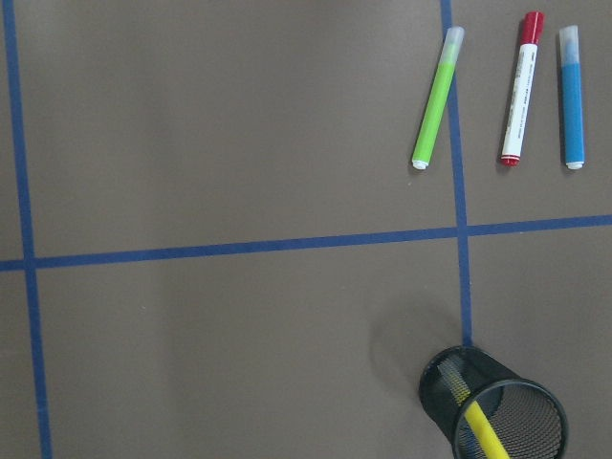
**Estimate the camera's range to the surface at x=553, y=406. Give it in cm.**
Depth: 34.0 cm.

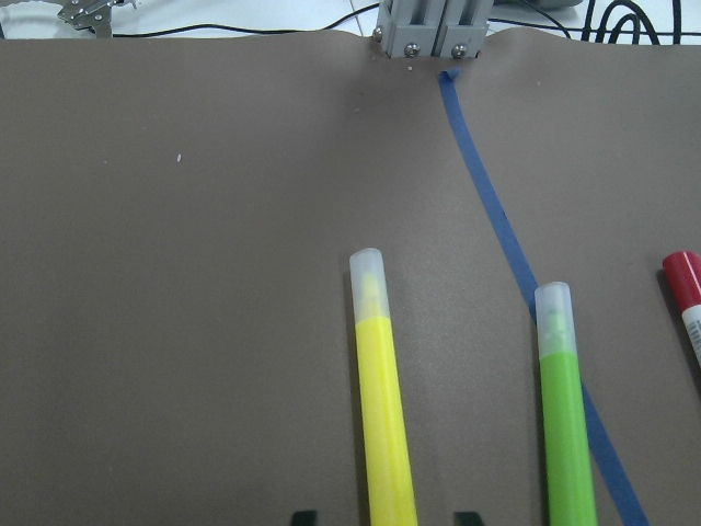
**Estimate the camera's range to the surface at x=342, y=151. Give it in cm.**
Depth: 28.4 cm.

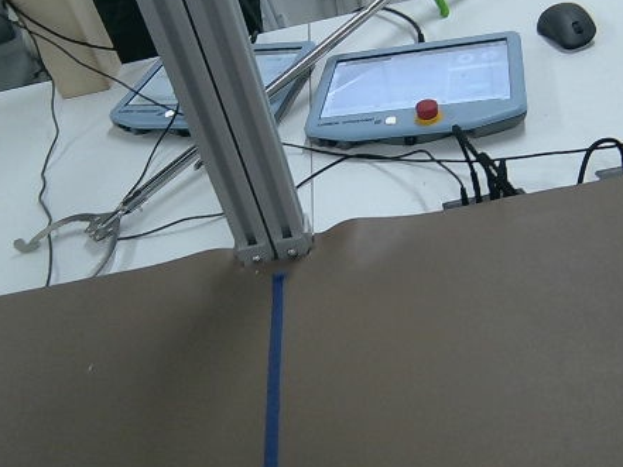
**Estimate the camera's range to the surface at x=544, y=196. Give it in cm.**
Depth: 58.6 cm.

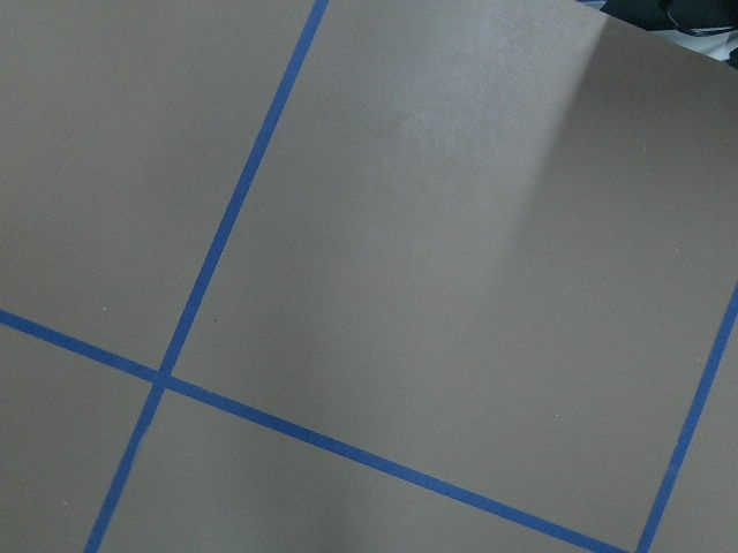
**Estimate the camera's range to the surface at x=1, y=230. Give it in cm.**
Depth: 40.6 cm.

